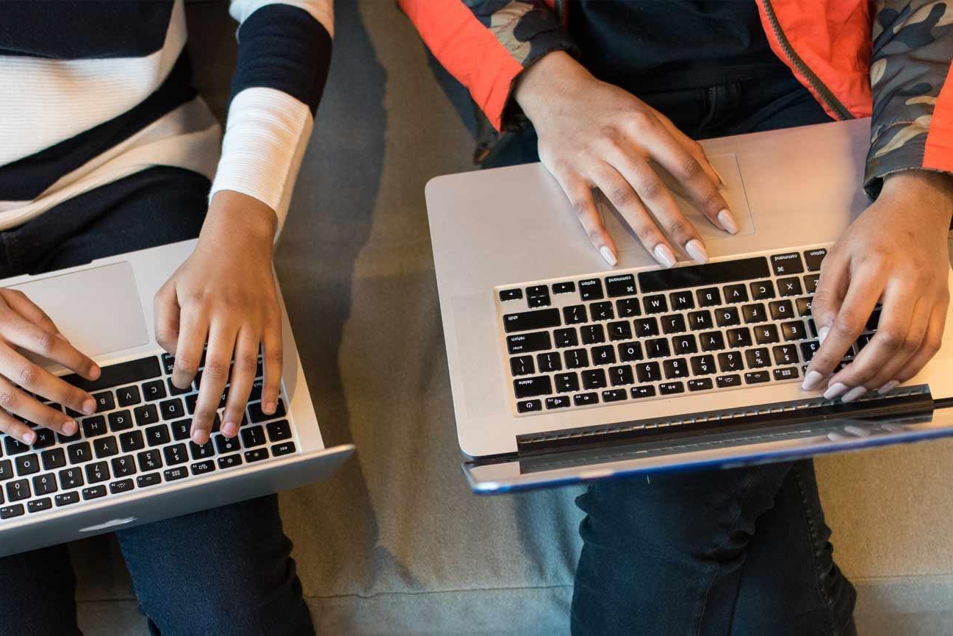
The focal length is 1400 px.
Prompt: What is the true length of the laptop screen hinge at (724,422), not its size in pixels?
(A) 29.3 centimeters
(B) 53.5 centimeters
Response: A

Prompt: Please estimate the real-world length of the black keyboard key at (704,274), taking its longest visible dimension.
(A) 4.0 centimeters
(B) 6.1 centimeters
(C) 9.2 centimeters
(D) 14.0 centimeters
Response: C

